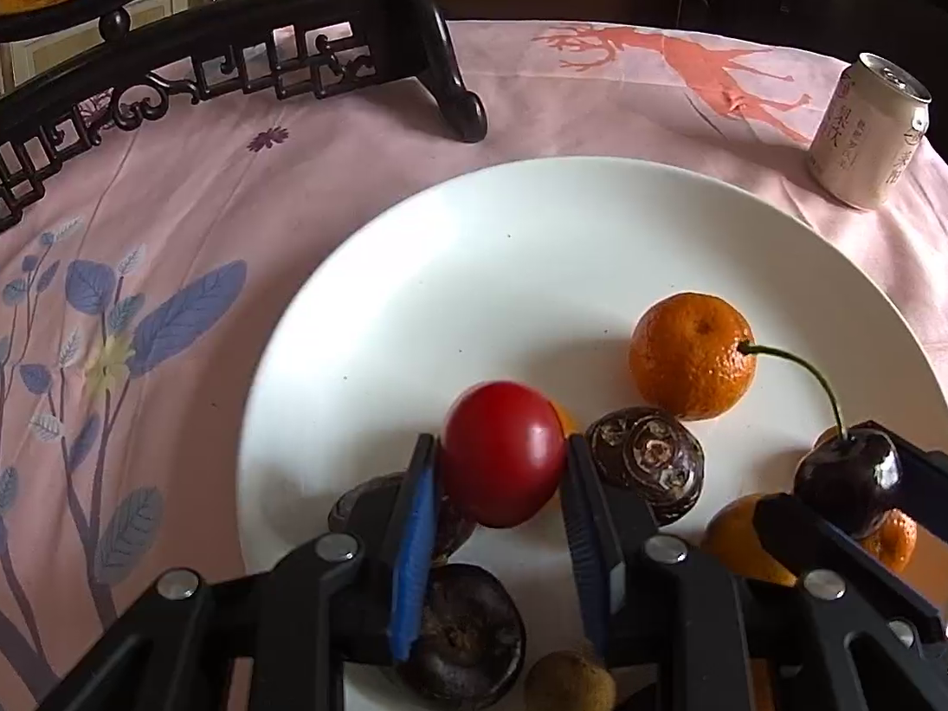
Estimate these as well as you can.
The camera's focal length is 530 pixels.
Q: Looking at the small red tomato, how wide is it?
A: Roughly 2.7 centimeters.
Q: Need depth of the drink can from the camera.
A: Roughly 23.9 centimeters.
Q: What is the direct line distance between the white oval ceramic plate at (529, 273) and the drink can at (875, 124)?
A: Roughly 22.8 centimeters.
